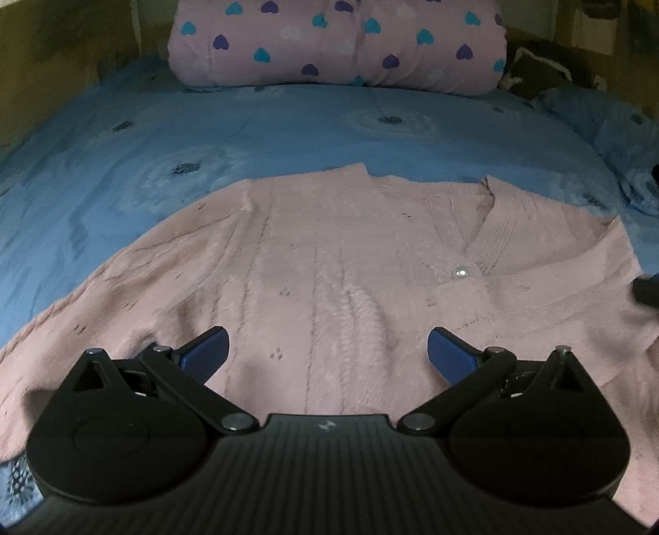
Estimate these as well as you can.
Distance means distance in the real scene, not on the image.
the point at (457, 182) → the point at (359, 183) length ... 12.3 centimetres
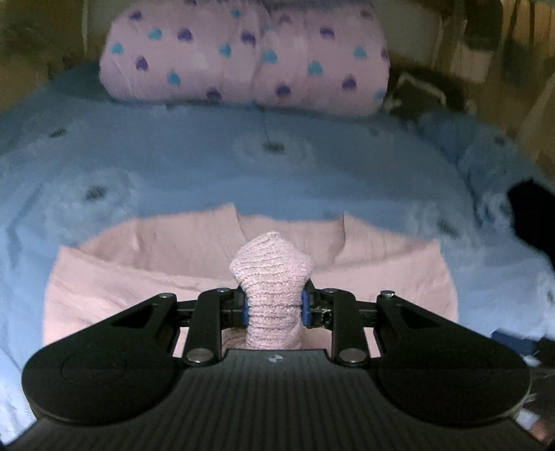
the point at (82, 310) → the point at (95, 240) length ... 9.2 centimetres
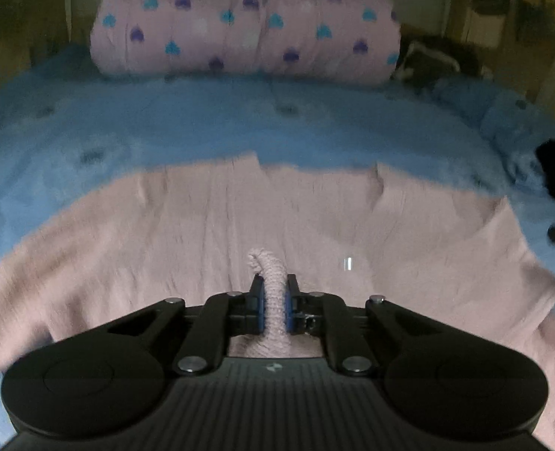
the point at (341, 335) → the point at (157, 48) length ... 74.2 centimetres
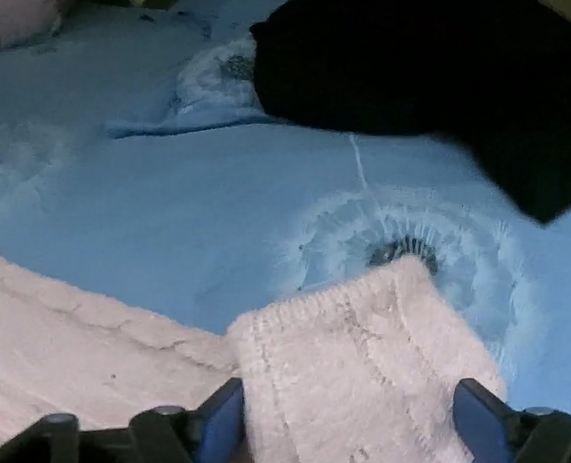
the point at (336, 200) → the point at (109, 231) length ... 12.2 centimetres
